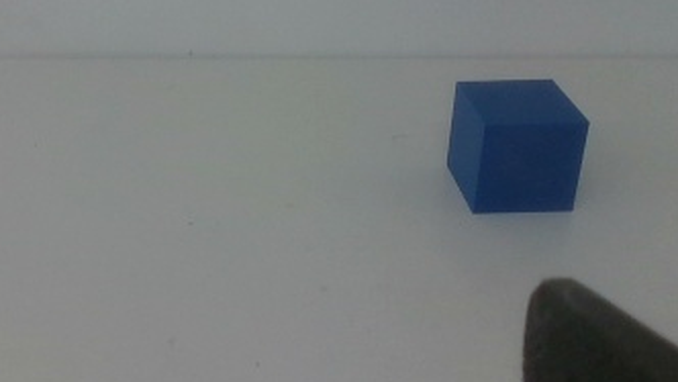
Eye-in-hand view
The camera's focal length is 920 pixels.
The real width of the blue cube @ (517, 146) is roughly 6.9 cm.
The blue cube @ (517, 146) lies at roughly 44.5 cm from the camera.
